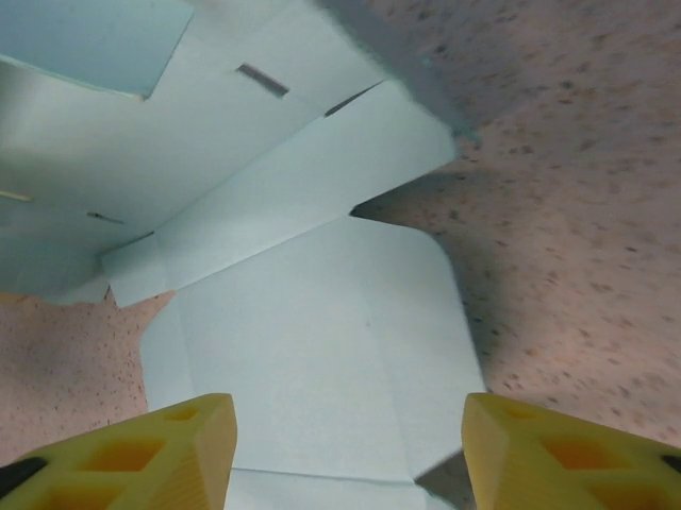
### Need the closer of pixel column 104, row 255 and pixel column 651, row 252 to the camera.
pixel column 651, row 252

### Is pixel column 463, row 88 more distant from the camera than 7.9 inches? Write 1 for yes and 0 for no.
0

### Tell me how far into the scene pixel column 494, row 133 sits, measured from the camera. (Unit: inches) Digits only.
6.1

